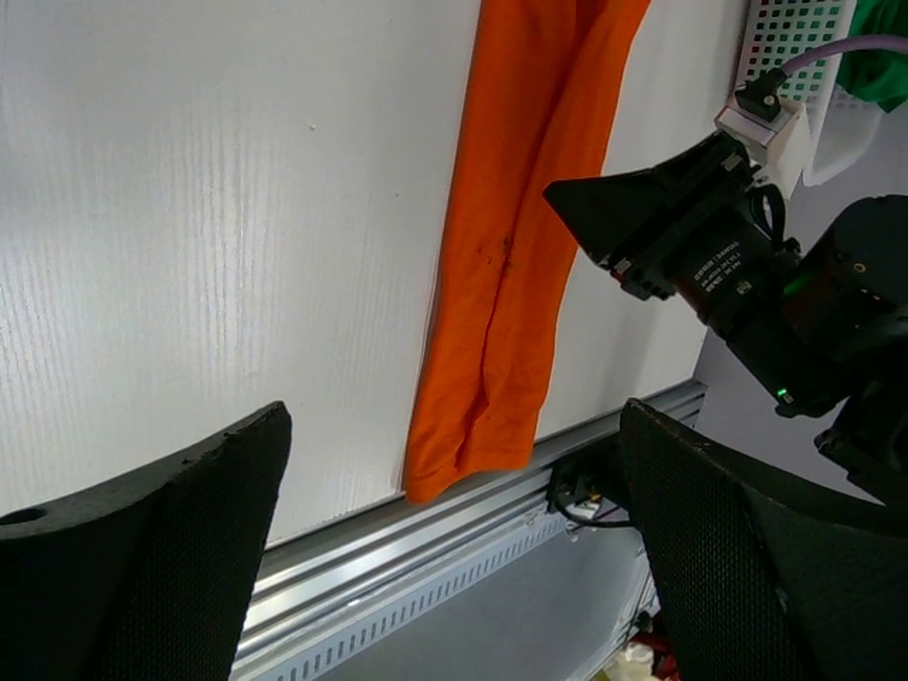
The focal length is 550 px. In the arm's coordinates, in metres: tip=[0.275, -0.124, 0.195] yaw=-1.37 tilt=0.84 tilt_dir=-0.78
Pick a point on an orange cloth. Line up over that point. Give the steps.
Orange cloth: pixel (549, 57)
Spot straight below the gripper: (200, 256)
Offset right in the image ≈ 0.251 m
Offset up in the image ≈ 0.090 m
Image right, in the arm's axes = (cos(yaw), sin(yaw)) = (cos(-1.37), sin(-1.37)) = (0.199, -0.980)
Image up, in the arm's axes = (-sin(yaw), cos(yaw)) = (0.980, 0.199)
Move = offset right × image right + offset up × image up = 0.251 × (0.199, -0.980) + 0.090 × (0.980, 0.199) = (0.138, -0.228) m
New position = tip + move = (0.275, -0.124) + (0.138, -0.228) = (0.413, -0.352) m
Distance to move = √(0.138² + (-0.228)²) = 0.267 m
Lined up before moving (within 0.02 m)? 0.267 ≥ 0.02, so no
